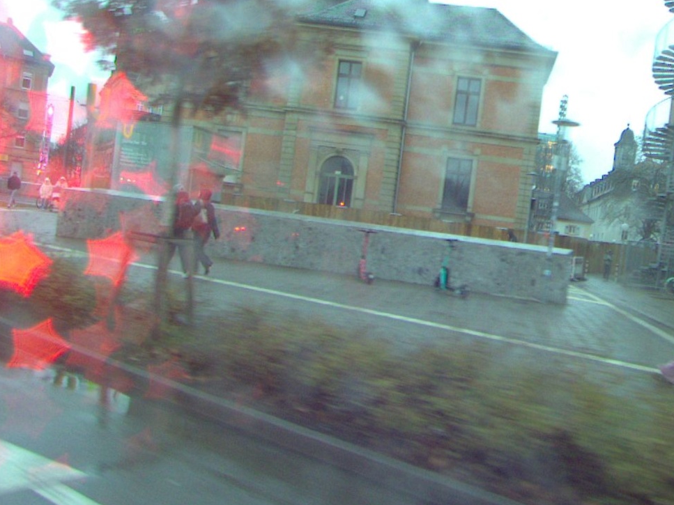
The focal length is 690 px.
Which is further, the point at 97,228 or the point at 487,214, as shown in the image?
the point at 487,214

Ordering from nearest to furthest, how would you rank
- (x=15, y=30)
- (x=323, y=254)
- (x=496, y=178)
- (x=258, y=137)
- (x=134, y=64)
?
1. (x=134, y=64)
2. (x=15, y=30)
3. (x=323, y=254)
4. (x=496, y=178)
5. (x=258, y=137)

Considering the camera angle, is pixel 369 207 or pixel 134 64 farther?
pixel 369 207

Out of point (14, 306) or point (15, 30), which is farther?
point (15, 30)

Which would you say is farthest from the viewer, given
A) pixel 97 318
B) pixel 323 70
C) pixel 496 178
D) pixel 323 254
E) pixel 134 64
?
pixel 496 178

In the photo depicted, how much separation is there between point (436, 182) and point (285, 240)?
59.9 feet

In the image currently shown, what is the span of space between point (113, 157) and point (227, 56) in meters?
23.6

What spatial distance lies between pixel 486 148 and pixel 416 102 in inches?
172

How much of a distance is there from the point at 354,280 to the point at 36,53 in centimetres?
799

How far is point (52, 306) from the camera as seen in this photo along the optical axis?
8.97 metres

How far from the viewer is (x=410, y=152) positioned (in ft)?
117

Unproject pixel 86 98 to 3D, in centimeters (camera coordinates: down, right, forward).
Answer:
(-440, -729, 2164)

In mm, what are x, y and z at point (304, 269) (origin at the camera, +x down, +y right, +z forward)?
(444, -816, 18322)

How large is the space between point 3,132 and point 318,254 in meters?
7.53

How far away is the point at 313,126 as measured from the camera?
1412 inches

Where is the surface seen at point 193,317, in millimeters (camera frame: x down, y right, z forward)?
(695, -1566, 7990)

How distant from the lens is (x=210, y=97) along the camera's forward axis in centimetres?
768

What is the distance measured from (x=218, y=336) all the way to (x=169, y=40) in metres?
2.66

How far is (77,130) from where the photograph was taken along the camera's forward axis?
14267 mm

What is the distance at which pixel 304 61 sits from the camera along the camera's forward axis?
630 cm

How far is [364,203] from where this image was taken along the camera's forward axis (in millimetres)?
35317

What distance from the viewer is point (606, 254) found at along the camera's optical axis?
4449 centimetres

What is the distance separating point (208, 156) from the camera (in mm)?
29485
